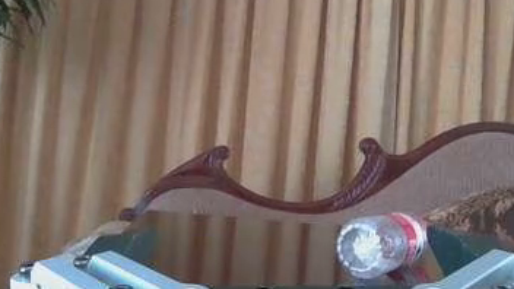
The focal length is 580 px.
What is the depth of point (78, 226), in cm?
260.2
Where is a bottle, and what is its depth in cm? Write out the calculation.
Location: (376, 245)
Endpoints: (376, 216), (387, 273)
Size in the image = sqrt((387 - 376)^2 + (273 - 216)^2) = 58 px
True size: about 6.0 cm
Depth = focal length * true size / size in the image = 580 * 6.0 / 58 = 60.0 cm
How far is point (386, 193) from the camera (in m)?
2.148
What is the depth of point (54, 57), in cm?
264.2
